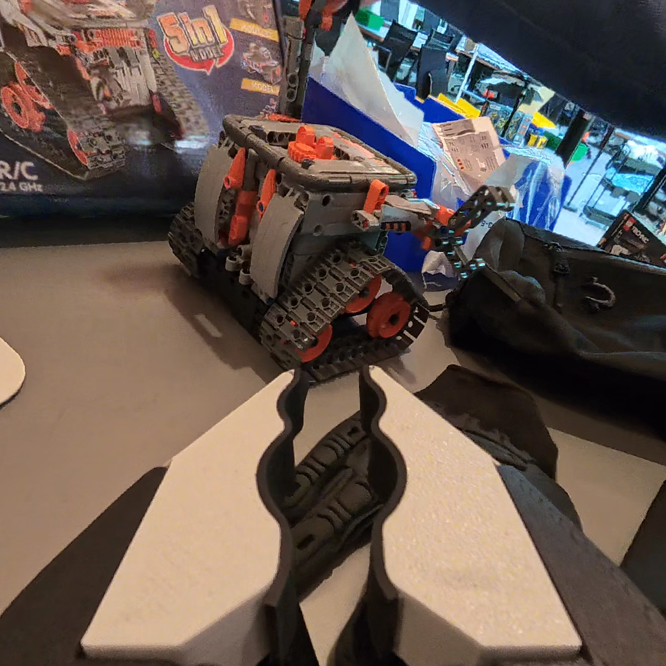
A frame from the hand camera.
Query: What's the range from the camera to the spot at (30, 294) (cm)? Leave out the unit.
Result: 30
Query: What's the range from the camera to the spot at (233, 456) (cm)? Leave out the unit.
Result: 9
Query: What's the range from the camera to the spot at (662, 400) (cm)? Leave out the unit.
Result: 34
